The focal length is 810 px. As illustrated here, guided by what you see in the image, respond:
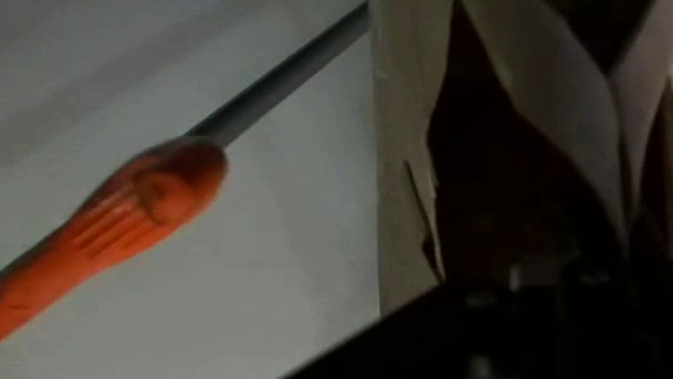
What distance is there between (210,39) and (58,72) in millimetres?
201

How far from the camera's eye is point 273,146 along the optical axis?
0.940 metres

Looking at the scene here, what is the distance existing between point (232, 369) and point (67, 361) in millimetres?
168

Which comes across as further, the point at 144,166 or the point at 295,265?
the point at 295,265

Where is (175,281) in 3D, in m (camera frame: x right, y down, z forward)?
(-0.145, 0.084, 0.779)

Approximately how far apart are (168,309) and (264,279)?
0.421 feet

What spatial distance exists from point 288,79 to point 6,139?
9.15 inches

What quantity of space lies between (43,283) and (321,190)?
2.389ft

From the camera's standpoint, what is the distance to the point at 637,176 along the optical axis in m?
0.135

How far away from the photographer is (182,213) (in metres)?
0.235

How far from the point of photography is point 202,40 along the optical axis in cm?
90.3

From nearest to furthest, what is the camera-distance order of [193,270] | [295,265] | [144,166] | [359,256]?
[144,166]
[193,270]
[295,265]
[359,256]

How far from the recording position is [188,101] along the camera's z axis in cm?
85.8

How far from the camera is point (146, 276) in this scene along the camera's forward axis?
75.7cm

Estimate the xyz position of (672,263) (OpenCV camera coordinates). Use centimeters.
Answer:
(5.5, 1.2, 12.8)

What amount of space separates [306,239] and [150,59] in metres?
0.258

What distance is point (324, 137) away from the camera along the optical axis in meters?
1.019

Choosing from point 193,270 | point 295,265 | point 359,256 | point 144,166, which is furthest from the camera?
point 359,256

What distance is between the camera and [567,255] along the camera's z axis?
143 millimetres

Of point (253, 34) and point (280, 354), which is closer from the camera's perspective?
point (280, 354)

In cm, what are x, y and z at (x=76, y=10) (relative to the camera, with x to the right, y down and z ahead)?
(-23.4, -16.5, 78.6)

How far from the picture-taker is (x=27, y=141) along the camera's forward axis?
0.709m
